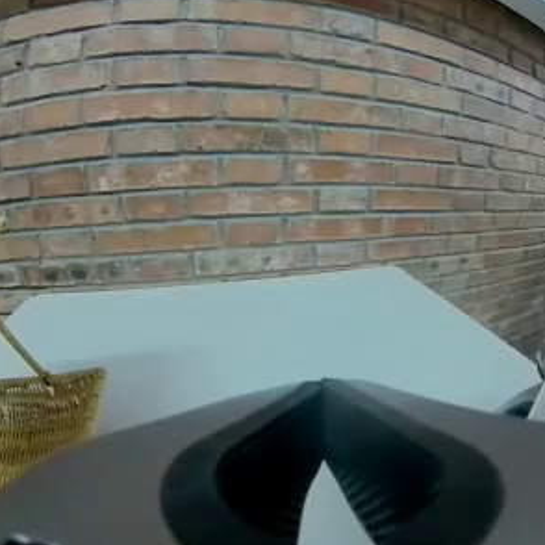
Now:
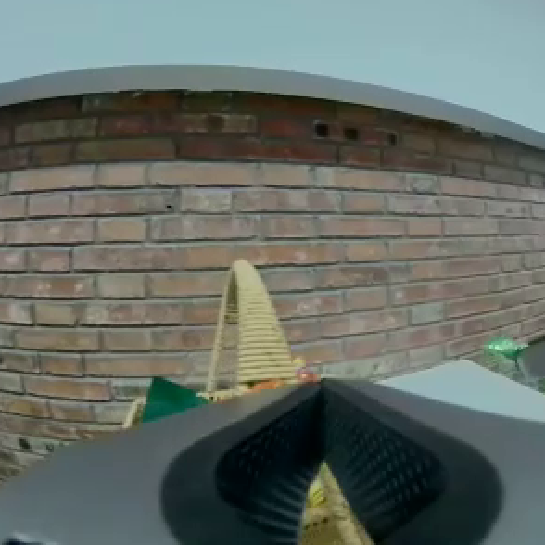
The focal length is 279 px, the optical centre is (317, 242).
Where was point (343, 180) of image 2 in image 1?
[228, 11]
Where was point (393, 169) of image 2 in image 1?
[305, 1]
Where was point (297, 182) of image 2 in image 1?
[163, 15]
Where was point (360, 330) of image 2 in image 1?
[244, 211]
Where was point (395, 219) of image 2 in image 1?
[302, 66]
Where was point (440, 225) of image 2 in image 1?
[371, 83]
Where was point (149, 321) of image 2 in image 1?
[2, 197]
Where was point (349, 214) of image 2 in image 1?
[232, 54]
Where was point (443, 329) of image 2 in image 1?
[367, 222]
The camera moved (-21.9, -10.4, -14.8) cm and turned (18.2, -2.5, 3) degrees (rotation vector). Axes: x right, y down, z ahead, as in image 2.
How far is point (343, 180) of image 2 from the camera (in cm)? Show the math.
In image 1: (228, 11)
Lens distortion: too large to triangulate
Depth by eye ~ 66.0 cm
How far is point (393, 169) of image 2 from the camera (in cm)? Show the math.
In image 1: (305, 1)
Lens distortion: too large to triangulate
Depth by eye ~ 70.0 cm
